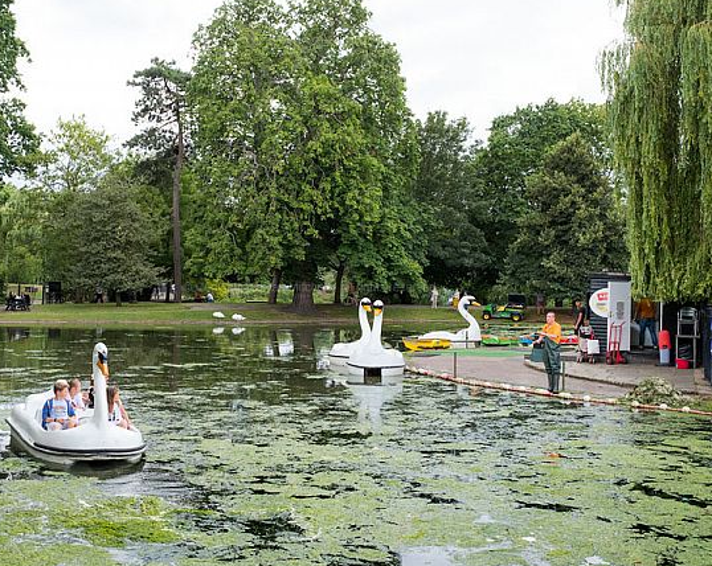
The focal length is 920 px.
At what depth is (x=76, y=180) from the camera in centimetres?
5779

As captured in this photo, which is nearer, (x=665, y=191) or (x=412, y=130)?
(x=665, y=191)

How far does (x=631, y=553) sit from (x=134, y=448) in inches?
234

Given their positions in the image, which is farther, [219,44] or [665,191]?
[219,44]

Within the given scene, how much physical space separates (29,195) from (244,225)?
17.8m

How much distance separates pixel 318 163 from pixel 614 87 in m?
28.0

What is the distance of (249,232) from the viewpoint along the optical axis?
47.2 meters

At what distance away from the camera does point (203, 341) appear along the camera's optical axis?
30844mm

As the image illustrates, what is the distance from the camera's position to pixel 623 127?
1758 cm

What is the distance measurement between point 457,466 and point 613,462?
1914 mm

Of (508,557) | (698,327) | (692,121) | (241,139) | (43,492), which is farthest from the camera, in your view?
(241,139)

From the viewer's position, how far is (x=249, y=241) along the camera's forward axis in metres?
46.8

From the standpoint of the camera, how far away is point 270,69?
44.1m

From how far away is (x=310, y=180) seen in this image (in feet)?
148

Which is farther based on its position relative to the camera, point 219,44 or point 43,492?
point 219,44

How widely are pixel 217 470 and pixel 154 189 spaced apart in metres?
49.0

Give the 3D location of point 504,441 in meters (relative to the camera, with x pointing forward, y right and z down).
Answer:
(12.62, 2.05, 2.17)

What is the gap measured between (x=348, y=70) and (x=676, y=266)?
32.4 metres

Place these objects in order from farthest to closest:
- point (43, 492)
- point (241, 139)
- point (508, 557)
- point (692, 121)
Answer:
point (241, 139)
point (692, 121)
point (43, 492)
point (508, 557)

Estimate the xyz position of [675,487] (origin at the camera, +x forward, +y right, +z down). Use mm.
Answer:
(9844, 3417, 2187)

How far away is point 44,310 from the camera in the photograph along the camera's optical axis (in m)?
42.0

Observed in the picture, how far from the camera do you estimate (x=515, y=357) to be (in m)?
25.6

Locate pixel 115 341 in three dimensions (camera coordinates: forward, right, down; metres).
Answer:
(30.09, -7.92, 1.94)
